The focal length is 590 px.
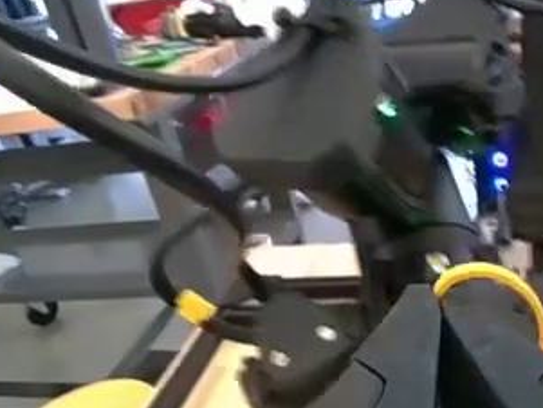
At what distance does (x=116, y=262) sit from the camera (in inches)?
80.64

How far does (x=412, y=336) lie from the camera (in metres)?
0.080

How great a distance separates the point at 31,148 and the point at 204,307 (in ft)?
7.026

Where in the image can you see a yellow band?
(502, 291)

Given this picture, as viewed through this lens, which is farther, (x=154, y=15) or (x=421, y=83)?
(x=154, y=15)

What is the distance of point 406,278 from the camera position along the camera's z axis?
232mm

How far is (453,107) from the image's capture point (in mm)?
248

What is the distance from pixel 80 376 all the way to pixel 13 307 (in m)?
0.785

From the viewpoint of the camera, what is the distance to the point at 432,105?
0.828 ft

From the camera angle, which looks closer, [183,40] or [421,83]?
[421,83]

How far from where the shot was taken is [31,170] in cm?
226.2

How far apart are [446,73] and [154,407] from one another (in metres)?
0.450

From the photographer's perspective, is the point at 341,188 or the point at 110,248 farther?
the point at 110,248

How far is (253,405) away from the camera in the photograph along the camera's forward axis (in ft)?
0.677

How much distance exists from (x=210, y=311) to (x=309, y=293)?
447mm

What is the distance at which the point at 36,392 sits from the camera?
7.023ft

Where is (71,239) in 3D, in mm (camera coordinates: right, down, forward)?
(-696, 128, 2258)

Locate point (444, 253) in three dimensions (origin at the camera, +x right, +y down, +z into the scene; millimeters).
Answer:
(71, 20, 231)
